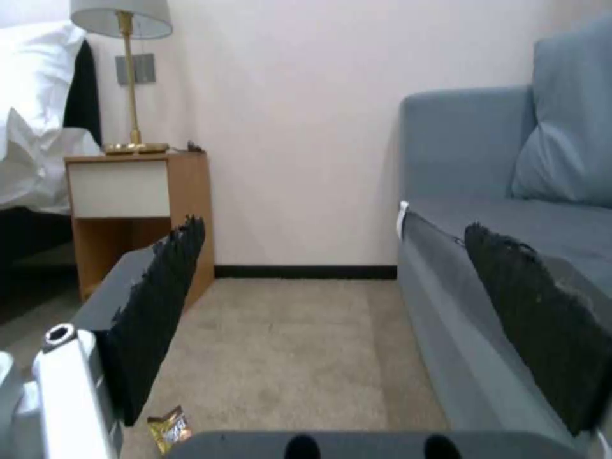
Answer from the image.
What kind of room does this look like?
It looks like a bedroom or hotel room with a carpeted floor.
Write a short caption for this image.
A robot gripper's low view of a room, between a nightstand and a sofa.
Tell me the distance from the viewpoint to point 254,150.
1.36 meters
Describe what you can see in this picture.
A gripper with two dark, textured fingers is in front of a beige carpet, with a bed, a nightstand and a lamp on the left, a grey-blue sofa on the right, and a small shiny wrapper on the floor.
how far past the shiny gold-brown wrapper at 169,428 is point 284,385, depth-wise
0.16 meters
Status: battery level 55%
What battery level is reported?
The battery level is reported as 55%.
